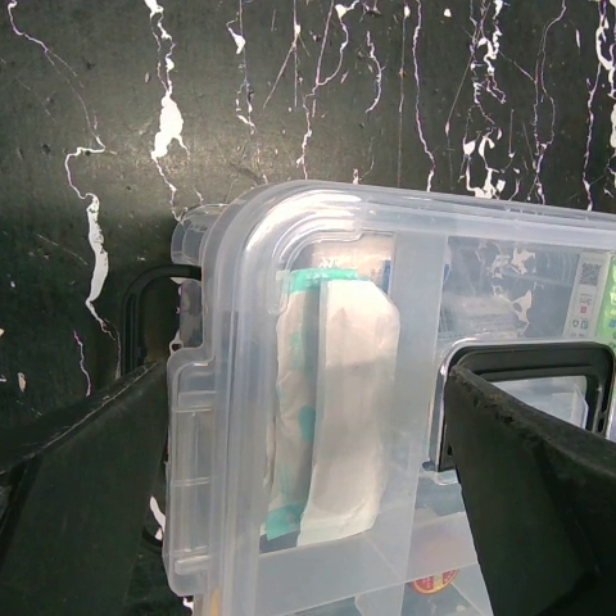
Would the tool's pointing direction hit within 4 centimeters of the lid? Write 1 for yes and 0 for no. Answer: 1
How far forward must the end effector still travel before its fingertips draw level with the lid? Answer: About 1.8 centimeters
